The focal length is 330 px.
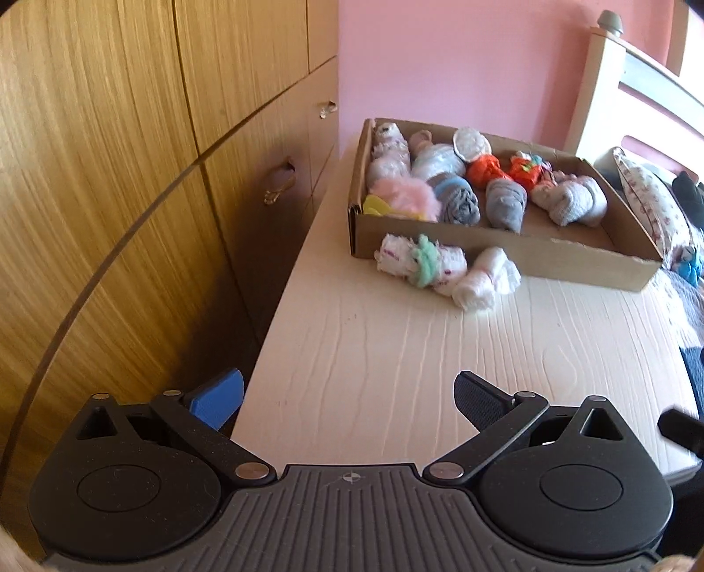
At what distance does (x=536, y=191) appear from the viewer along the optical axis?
30.8cm

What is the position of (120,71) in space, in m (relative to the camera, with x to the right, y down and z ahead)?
(-0.120, -0.120, 0.109)

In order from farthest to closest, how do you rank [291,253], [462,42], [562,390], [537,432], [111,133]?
[462,42] > [291,253] > [562,390] > [111,133] > [537,432]

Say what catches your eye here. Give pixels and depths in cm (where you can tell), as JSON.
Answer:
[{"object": "shallow cardboard box", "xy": [561, 259], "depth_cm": 22.9}, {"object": "floral pillow", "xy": [656, 207]}, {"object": "white tabletop", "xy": [396, 352], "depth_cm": 20.6}, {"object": "green band", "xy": [422, 261]}]

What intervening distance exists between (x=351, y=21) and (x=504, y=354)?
785mm

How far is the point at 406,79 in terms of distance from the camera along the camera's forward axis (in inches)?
26.43

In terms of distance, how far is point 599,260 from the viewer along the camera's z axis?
8.70 inches

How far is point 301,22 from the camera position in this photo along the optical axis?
0.333 meters

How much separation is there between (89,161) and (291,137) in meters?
0.348

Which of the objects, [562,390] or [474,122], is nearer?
[562,390]

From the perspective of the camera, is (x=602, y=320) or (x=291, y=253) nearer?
(x=602, y=320)

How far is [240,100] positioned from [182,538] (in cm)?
31.4

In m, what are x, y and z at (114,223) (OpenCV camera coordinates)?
(-0.126, -0.042, 0.141)

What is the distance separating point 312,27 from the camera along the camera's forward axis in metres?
0.381

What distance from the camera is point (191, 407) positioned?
0.091m

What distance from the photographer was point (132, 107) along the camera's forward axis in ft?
0.424

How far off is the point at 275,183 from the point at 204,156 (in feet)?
0.573

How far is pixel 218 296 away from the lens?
28.2 centimetres
